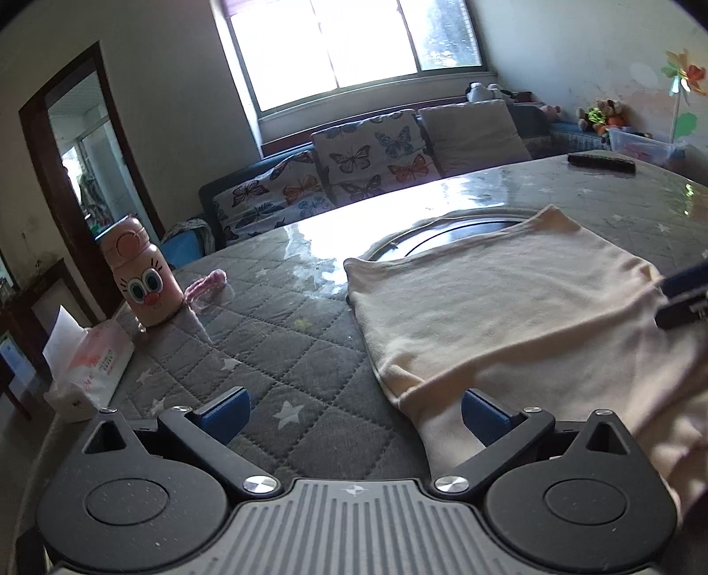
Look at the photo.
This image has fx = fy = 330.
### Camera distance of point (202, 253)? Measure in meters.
1.52 m

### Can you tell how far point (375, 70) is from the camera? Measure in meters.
2.22 m

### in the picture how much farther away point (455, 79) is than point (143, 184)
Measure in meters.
0.54 m

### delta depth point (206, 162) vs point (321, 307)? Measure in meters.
1.40 m

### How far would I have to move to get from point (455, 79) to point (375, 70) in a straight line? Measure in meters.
0.69 m

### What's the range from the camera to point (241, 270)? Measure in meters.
0.48 m

